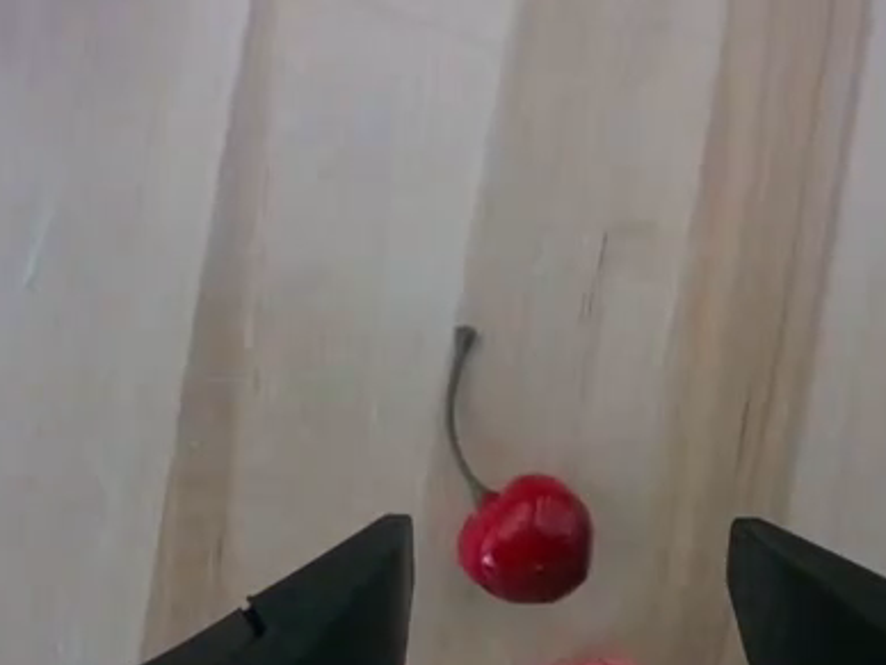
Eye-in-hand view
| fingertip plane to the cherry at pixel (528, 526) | 0.6 inches. |
